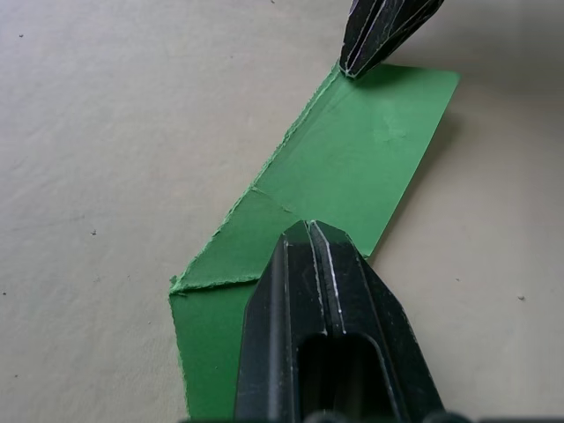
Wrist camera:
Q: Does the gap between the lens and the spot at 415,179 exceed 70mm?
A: yes
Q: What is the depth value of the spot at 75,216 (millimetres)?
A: 99mm, roughly.
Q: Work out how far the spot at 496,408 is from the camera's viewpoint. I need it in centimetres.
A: Close to 9.3cm.
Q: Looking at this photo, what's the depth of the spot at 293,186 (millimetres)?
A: 112mm.
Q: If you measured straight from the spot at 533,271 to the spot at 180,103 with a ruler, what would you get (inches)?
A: It comes to 5.2in.
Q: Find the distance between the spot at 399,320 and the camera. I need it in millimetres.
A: Roughly 64mm.
